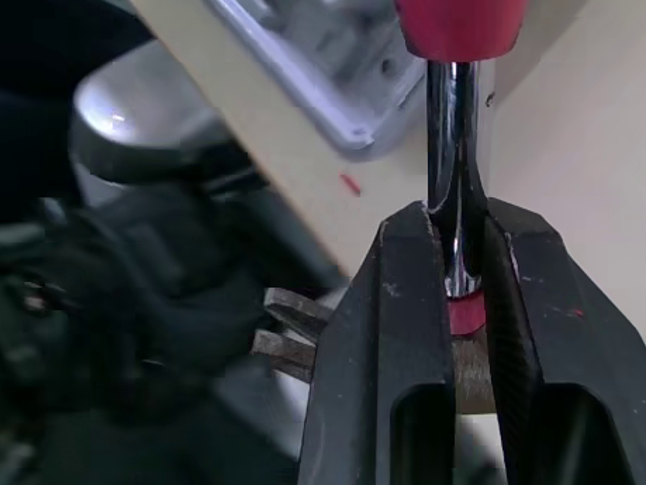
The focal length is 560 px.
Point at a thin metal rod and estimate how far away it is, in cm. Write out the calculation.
Position in the image: (456, 199)
Endpoints: (455, 63), (458, 296)
Apparent span = sqrt((458 - 455)^2 + (296 - 63)^2) = 233 px
Actual span: about 3.9 cm
Distance = focal length * actual span / apparent span = 560 * 3.9 / 233 = 9.4 cm
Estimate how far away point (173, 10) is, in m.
0.263
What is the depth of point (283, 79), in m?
0.197
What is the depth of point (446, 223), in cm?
9.5
